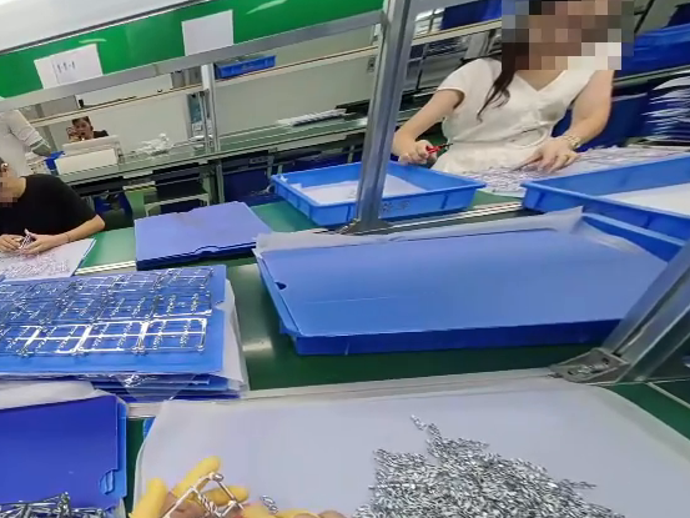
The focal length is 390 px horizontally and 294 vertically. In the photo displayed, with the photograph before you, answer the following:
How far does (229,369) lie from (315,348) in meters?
0.18

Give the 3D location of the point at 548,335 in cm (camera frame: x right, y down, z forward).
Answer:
(24.3, 14.4, 71.9)

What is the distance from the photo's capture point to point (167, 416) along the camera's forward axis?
39.2 centimetres

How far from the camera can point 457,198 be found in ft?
4.28

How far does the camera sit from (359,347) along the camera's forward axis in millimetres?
629

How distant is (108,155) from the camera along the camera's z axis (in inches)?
111.91

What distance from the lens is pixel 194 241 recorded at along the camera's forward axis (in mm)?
1065

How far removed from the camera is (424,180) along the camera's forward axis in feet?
4.76

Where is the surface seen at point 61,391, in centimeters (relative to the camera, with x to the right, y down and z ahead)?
(-34.5, 23.2, 41.6)

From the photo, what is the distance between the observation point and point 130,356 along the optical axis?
43.6cm

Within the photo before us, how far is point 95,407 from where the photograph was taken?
0.42 m

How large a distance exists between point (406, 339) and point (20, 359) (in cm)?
54.2

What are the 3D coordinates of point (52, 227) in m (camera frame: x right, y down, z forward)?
(-0.914, -0.201, 1.149)

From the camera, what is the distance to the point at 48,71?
7.052ft

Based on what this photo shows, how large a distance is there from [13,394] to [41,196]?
1.07 m
